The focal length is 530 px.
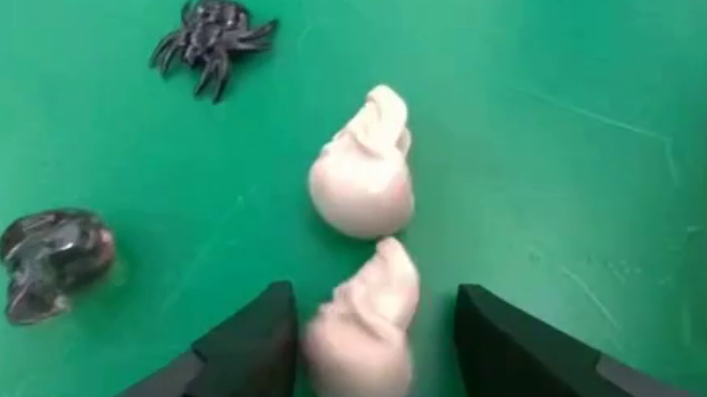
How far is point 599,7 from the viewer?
5.63 inches

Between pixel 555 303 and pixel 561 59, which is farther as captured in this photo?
pixel 561 59

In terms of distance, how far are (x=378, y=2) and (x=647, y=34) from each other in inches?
2.75

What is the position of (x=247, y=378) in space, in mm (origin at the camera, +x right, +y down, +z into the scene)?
(-14, 23, 66)

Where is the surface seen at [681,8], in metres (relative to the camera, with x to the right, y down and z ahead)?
(0.086, -0.050, 0.142)

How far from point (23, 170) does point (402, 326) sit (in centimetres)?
9.9

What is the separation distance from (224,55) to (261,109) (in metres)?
0.017

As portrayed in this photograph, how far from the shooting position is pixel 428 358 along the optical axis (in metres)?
0.108

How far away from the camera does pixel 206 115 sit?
0.130 metres

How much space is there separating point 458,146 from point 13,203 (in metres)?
0.107

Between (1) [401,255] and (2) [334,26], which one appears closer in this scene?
(1) [401,255]

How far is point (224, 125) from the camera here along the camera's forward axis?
0.129 meters

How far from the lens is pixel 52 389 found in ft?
0.344

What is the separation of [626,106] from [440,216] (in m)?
0.055

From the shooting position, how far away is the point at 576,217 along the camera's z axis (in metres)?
0.121

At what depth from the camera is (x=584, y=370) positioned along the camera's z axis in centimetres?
6.9

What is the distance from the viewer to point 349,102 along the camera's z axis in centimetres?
13.1

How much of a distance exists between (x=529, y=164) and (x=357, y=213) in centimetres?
4.8

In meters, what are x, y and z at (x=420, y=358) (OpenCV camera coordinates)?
(0.014, 0.033, 0.108)

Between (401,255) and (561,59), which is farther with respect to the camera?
(561,59)

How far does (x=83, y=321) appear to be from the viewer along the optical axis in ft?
0.362
